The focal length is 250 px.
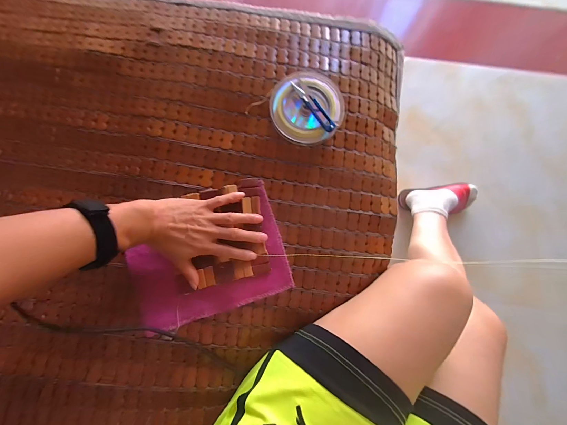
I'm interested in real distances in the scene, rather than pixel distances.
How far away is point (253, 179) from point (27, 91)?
395 millimetres

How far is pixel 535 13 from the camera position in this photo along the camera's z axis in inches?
57.38

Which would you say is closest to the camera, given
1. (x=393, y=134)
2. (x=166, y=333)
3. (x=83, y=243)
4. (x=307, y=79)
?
(x=83, y=243)

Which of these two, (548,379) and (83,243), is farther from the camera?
(548,379)

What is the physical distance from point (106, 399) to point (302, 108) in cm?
50.6

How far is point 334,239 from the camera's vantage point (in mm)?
398

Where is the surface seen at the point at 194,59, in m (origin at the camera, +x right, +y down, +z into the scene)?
(-0.146, -0.252, 0.417)

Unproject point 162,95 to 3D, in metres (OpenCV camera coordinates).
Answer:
(-0.193, -0.186, 0.404)

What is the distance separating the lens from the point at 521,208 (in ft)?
2.68

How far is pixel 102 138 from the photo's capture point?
0.40m

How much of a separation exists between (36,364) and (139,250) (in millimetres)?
201

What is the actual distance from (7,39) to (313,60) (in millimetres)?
512

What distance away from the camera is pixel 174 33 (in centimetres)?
42.5

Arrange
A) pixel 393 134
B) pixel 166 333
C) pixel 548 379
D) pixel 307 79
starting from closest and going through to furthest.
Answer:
pixel 166 333 < pixel 307 79 < pixel 393 134 < pixel 548 379

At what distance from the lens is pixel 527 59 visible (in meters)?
1.54

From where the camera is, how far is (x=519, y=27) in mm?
1547

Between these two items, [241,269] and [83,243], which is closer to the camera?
[83,243]

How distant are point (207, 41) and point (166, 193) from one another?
26.3cm

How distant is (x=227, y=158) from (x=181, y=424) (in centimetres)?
40.1

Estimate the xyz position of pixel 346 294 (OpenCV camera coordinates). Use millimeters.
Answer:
(98, 127, 394)

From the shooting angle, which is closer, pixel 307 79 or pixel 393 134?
pixel 307 79

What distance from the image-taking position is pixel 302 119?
0.41 metres

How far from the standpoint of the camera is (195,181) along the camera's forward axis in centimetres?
39.5
